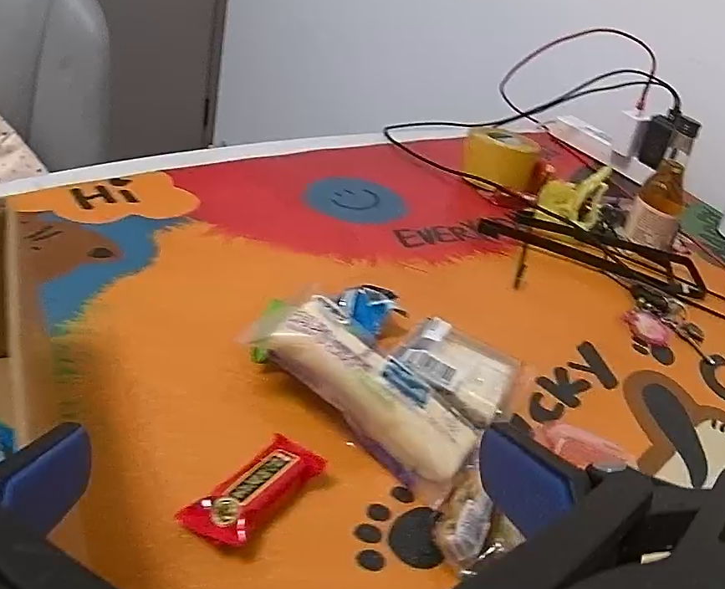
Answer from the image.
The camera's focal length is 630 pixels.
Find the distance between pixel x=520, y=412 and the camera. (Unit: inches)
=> 14.5 in
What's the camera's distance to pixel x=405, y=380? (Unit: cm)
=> 31.9 cm
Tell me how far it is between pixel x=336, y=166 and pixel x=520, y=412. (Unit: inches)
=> 13.4 in
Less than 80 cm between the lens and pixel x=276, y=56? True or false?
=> False
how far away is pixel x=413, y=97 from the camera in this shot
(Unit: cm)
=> 131.1 cm
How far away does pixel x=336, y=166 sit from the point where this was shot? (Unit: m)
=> 0.617 m
